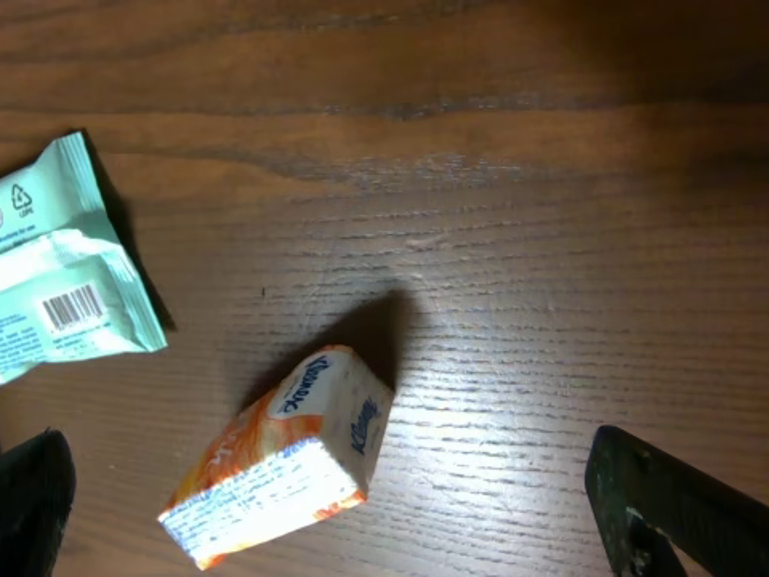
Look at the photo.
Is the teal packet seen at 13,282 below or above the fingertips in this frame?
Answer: Above.
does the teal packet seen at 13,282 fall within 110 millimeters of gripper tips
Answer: No.
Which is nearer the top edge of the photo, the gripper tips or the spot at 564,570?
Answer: The gripper tips.
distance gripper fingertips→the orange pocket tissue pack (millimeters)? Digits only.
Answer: 50
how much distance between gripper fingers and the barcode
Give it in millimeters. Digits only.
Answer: 145
